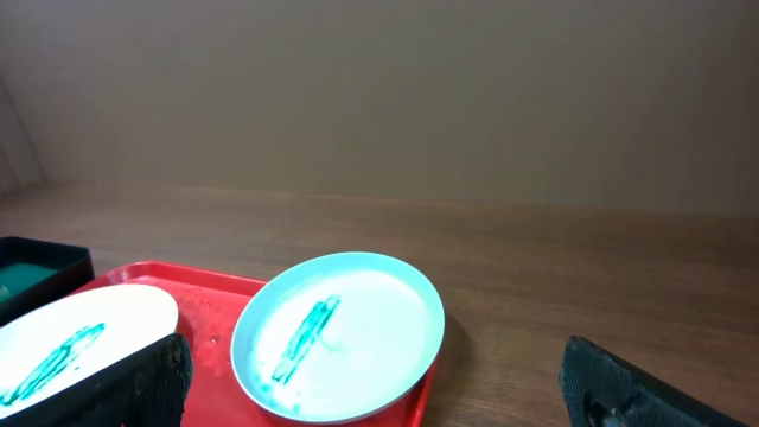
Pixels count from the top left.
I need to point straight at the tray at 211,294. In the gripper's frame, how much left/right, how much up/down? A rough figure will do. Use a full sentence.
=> The alignment correction needed for the tray at 211,294 in gripper coordinates is 7 inches left and 8 inches down.
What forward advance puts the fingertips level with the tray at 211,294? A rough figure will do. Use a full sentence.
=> Moving straight along its axis, the tool tip reaches the level of the tray at 211,294 after 11 inches.
